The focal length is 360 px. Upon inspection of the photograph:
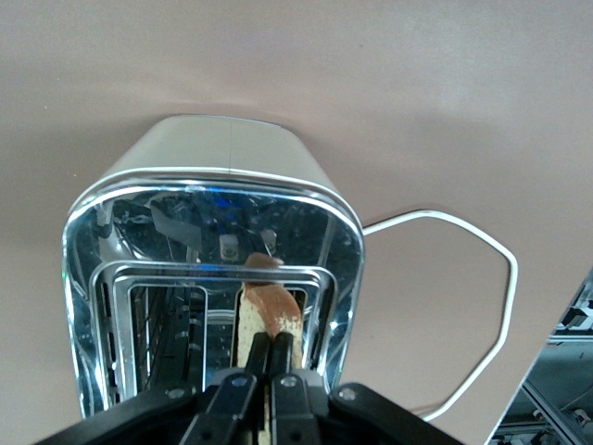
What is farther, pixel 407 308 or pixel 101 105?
pixel 407 308

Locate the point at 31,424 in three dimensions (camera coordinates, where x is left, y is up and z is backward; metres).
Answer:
(0.323, -0.241, -0.429)

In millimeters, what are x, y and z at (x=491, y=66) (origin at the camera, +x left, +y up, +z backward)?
(-180, 148, -332)

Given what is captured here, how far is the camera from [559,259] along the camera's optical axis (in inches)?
17.83

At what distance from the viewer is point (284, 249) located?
0.17 m

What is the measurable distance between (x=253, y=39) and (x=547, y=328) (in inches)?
21.28

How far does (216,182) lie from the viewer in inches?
6.28

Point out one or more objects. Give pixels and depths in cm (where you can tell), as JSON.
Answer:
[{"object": "bread", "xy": [271, 320], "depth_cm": 15.6}, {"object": "white cord", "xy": [510, 286]}]

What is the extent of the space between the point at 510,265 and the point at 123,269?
0.44 m

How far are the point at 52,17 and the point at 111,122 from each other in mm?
81

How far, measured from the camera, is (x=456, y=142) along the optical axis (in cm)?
36.0

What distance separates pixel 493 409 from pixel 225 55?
2.110 ft

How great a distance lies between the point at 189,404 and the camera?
0.11m

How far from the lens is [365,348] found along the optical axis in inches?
18.30

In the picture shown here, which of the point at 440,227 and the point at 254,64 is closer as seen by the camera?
the point at 254,64

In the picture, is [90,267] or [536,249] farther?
[536,249]

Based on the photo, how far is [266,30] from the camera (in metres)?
0.29

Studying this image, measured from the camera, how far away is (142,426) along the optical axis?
0.313 ft
